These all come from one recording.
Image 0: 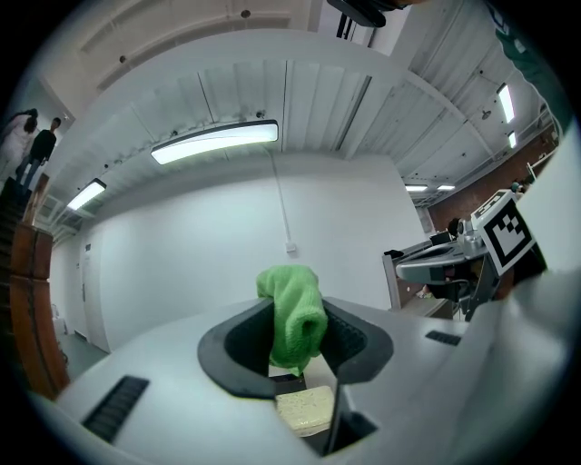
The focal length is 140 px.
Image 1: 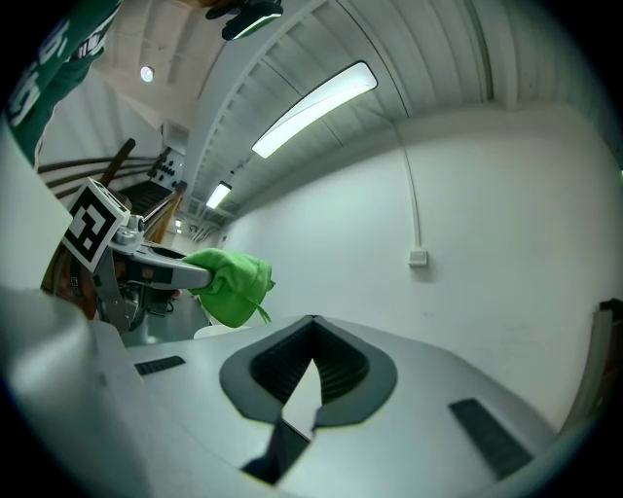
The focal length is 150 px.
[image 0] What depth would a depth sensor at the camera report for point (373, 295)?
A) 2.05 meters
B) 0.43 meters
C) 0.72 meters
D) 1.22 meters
D
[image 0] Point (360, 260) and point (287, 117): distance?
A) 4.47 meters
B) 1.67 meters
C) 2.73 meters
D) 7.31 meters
B
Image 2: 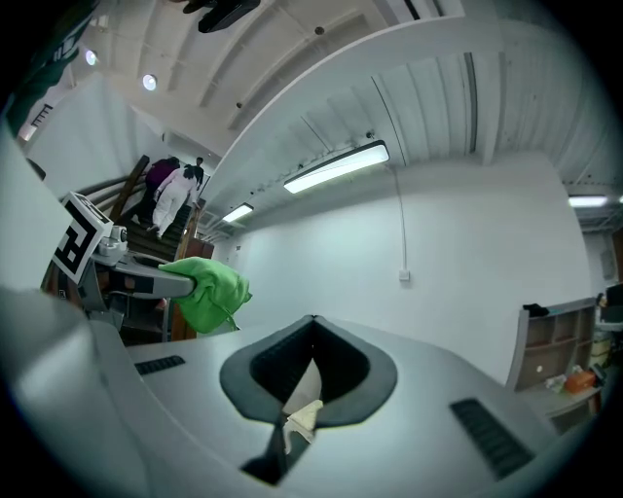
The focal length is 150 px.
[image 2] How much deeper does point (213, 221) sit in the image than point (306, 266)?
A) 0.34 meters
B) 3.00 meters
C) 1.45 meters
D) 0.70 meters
C
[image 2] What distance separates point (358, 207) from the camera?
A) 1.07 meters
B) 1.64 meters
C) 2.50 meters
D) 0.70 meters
B
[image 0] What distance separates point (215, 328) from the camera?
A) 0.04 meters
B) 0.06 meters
B
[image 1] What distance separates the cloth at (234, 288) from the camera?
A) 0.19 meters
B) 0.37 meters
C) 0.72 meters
A
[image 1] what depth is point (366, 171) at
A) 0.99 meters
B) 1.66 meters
A
